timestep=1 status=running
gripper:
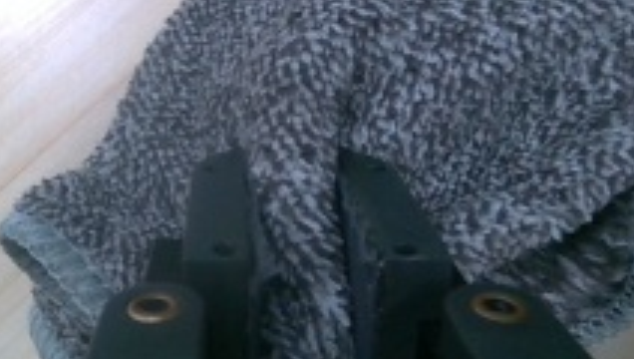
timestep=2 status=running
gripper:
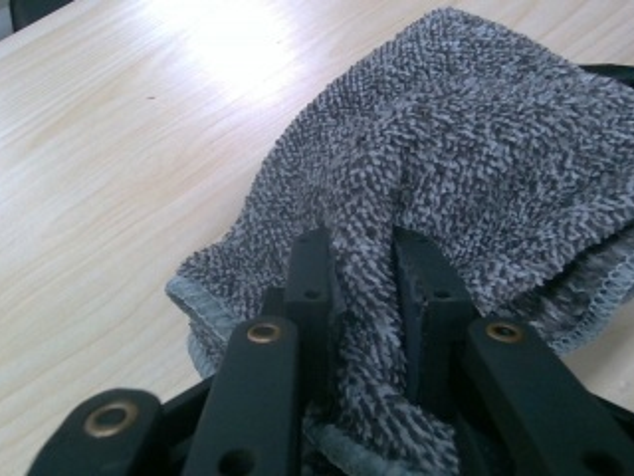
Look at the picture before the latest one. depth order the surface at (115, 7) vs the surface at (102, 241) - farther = the surface at (115, 7)
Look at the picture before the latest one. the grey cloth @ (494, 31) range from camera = 109 mm
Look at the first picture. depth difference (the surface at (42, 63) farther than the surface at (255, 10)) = 57 mm
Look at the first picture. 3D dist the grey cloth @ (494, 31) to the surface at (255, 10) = 50 mm
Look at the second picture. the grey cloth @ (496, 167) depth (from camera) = 95 mm
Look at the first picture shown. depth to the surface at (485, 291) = 76 mm
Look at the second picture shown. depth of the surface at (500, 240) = 94 mm
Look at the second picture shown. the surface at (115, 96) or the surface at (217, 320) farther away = the surface at (115, 96)
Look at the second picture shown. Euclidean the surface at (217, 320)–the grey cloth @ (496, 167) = 70 mm
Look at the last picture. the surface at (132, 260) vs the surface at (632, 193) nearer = the surface at (632, 193)
